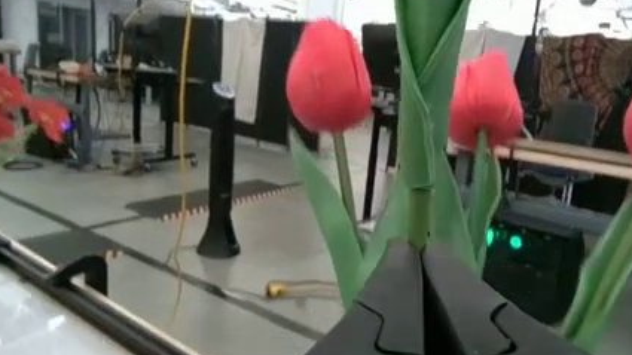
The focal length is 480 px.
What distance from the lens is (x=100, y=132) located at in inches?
192.14

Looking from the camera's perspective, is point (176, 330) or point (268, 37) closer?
point (176, 330)

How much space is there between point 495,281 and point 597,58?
276.0 centimetres

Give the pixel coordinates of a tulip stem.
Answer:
(420, 88)

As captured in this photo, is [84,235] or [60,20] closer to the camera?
[84,235]

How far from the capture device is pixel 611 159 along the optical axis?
93.82 inches

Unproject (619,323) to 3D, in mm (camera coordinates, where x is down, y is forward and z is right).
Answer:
(782, 2373, 1624)

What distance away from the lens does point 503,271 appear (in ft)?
8.339

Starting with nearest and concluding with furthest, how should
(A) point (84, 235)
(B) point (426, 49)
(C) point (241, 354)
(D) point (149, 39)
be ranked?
(B) point (426, 49) < (C) point (241, 354) < (A) point (84, 235) < (D) point (149, 39)

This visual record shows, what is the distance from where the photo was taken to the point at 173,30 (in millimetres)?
4416

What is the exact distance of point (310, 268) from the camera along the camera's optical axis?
2.869 m

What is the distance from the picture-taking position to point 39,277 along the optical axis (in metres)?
0.650

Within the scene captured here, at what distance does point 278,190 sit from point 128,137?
5.290 ft

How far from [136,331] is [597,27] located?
4.797 metres

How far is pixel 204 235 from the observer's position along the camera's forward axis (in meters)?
3.020

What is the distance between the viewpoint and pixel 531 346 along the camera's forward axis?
0.190ft

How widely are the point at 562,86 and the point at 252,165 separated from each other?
10.810 ft

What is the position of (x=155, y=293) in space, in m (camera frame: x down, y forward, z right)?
(0.578, 2.483, -0.788)
